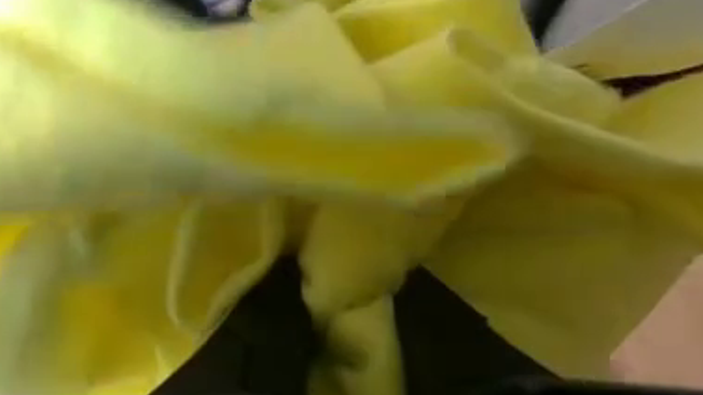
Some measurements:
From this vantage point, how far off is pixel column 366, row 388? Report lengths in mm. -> 75 millimeters
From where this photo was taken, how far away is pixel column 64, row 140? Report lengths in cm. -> 8.9 centimeters
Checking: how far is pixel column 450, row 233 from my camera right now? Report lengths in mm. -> 107 millimeters
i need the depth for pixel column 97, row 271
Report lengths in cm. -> 10.2 centimeters
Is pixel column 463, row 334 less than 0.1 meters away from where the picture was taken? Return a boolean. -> true
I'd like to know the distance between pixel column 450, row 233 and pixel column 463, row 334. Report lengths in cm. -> 3.3 centimeters
